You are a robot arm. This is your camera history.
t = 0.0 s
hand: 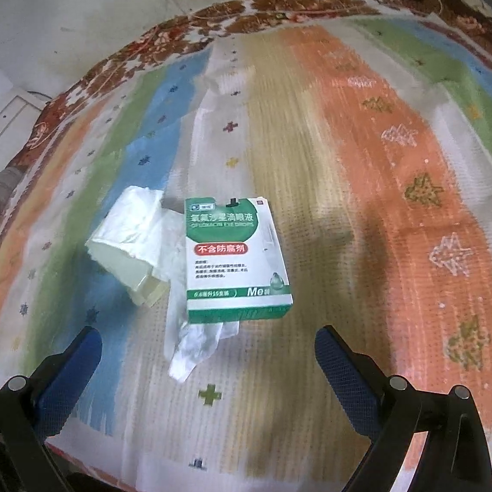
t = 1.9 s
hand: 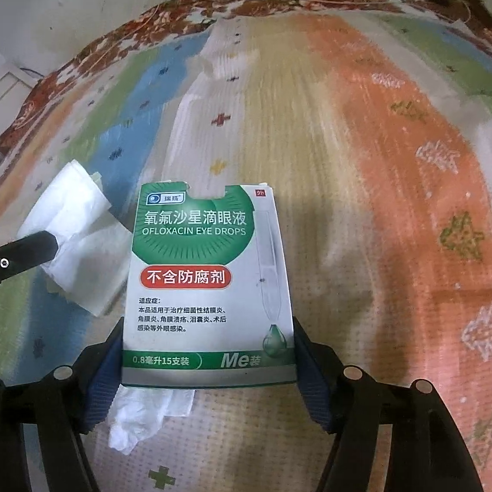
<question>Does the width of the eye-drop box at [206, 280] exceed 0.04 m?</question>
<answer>yes</answer>
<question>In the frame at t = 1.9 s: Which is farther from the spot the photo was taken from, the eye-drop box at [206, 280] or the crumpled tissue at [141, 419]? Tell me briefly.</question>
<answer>the crumpled tissue</answer>
